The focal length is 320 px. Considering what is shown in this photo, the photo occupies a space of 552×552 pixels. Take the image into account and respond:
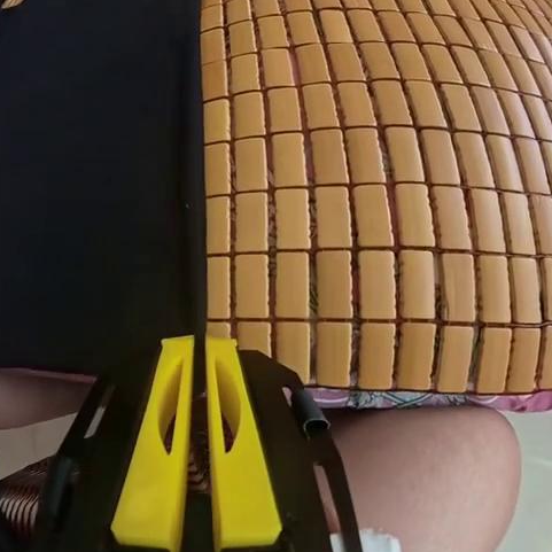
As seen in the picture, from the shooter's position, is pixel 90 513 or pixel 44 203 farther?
pixel 44 203

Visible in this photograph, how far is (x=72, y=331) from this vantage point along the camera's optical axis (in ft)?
0.631

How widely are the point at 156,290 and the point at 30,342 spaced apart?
124mm

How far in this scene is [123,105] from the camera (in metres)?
0.215

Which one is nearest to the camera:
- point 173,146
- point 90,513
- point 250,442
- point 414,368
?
point 90,513

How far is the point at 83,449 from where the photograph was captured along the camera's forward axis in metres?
0.059

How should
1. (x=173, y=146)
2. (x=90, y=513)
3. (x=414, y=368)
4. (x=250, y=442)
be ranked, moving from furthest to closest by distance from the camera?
(x=173, y=146) → (x=414, y=368) → (x=250, y=442) → (x=90, y=513)

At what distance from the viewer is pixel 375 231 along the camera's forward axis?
0.174m

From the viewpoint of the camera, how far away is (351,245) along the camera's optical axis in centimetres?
17.5

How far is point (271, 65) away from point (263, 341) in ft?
0.593

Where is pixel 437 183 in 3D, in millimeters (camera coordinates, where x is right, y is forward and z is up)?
(92, 174, 54)

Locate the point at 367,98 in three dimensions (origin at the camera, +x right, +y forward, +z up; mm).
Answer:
(61, 188, 110)

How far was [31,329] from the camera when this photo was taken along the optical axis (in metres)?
0.199

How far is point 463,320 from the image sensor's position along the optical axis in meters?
0.161

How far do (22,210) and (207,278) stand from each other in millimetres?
185

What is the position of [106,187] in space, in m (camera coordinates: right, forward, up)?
(-0.116, 0.205, 0.067)

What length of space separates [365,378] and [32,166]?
30.2 centimetres

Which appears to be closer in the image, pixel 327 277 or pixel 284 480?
pixel 284 480

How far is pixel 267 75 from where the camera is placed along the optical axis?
0.659 feet

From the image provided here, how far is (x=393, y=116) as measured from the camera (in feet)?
0.604

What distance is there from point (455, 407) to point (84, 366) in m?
0.249

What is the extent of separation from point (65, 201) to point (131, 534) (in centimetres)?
23.9
